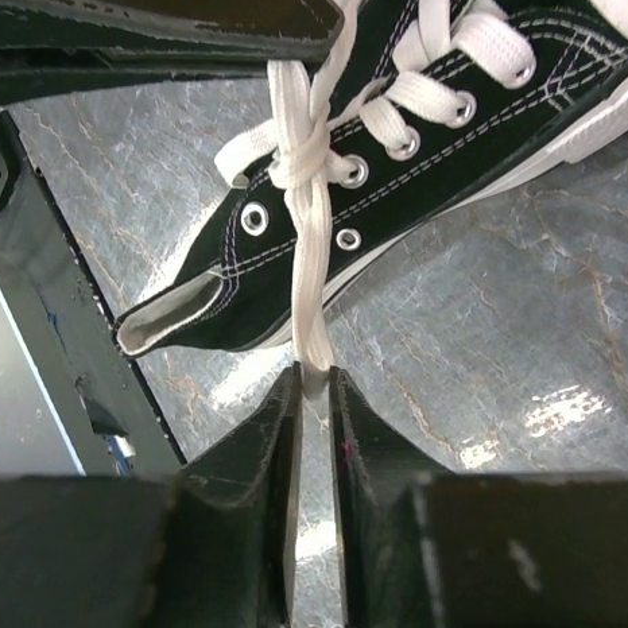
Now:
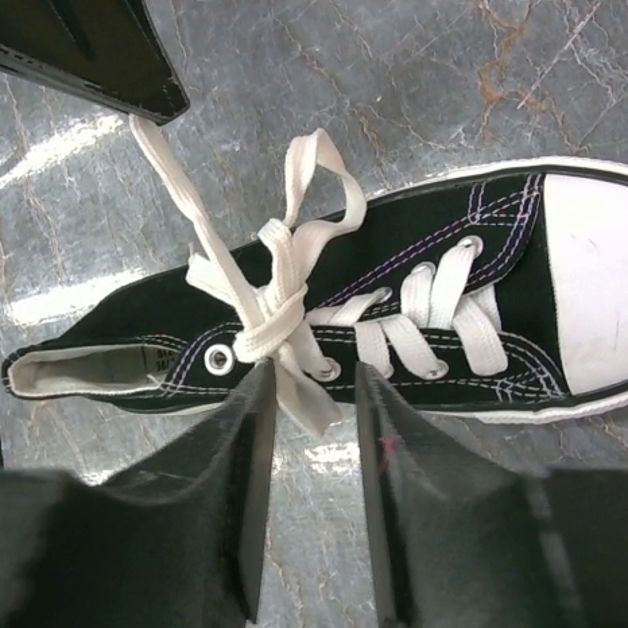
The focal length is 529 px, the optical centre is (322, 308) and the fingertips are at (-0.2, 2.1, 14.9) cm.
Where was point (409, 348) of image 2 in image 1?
[420, 99]
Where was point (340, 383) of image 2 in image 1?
[378, 185]
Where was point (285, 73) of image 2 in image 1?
out of view
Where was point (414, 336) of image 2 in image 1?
[420, 83]
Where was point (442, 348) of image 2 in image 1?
[452, 75]
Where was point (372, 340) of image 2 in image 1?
[379, 113]
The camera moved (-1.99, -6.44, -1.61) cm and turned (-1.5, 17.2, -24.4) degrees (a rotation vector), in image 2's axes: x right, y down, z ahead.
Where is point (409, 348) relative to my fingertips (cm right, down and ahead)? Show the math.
Same point in image 1: (420, 99)
Lens distortion: small
Without the rotation = (420, 99) rotated by (1.5, -17.2, 24.4) degrees = (343, 116)
Parallax in y = 116 − 348 = -232 px
Pixels from centre = 116 − 308 = -192 px
Depth = (focal length × move down − pixels from centre × move ahead) ÷ parallax = (529 × (-6.44) − (-192) × (-1.61)) ÷ (-232) = (-3406.76 − 309.12) ÷ (-232) = -3715.88 ÷ (-232) = 16.0 cm
Right of the camera = (x − centre x) × depth ÷ focal length = (409 − 322) × 16.0 ÷ 529 = 2.6 cm
Down from the camera = (y − centre y) × depth ÷ focal length = (348 − 308) × 16.0 ÷ 529 = 1.2 cm
From the fingertips = (right, down, depth) − fingertips = (2.6, 1.2, 16.0) − (-0.2, 2.1, 14.9) = (2.8, -0.9, 1.1) cm
Between the fingers? maybe
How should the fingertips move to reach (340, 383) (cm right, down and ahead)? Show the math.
Same point in image 1: (378, 185)
Lens distortion: small
Without the rotation = (378, 185) rotated by (1.5, -17.2, 24.4) degrees = (272, 172)
Parallax in y = 172 − 383 = -211 px
Pixels from centre = 172 − 308 = -136 px
Depth = (focal length × move down − pixels from centre × move ahead) ÷ parallax = (529 × (-6.44) − (-136) × (-1.61)) ÷ (-211) = (-3406.76 − 218.96) ÷ (-211) = -3625.72 ÷ (-211) = 17.2 cm
Right of the camera = (x − centre x) × depth ÷ focal length = (340 − 322) × 17.2 ÷ 529 = 0.6 cm
Down from the camera = (y − centre y) × depth ÷ focal length = (383 − 308) × 17.2 ÷ 529 = 2.4 cm
From the fingertips = (right, down, depth) − fingertips = (0.6, 2.4, 17.2) − (-0.2, 2.1, 14.9) = (0.8, 0.3, 2.3) cm
Between the fingers? no
